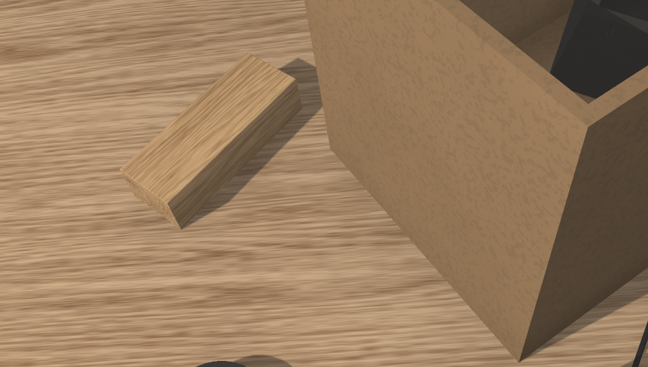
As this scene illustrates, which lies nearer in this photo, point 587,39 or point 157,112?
point 587,39

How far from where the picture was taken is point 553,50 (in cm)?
55.6

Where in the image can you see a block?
(212, 139)

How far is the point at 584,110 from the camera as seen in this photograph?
0.250m

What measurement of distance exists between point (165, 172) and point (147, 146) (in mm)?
28

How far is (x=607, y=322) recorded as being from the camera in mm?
434

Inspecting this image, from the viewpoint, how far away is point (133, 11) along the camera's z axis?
2.107ft

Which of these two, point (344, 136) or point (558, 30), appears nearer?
point (344, 136)

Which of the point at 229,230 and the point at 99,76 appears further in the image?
the point at 99,76

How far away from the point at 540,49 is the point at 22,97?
1.368 feet

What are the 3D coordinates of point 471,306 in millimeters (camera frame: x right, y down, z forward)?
(90, 75, 445)

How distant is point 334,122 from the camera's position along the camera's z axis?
489mm

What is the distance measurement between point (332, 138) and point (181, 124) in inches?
4.22

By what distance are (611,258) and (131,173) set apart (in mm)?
308

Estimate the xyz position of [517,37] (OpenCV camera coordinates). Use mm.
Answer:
(149, -113, 560)

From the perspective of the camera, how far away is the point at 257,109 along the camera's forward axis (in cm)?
51.5

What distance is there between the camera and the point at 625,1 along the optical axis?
0.471 meters

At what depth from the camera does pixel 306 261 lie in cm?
48.0
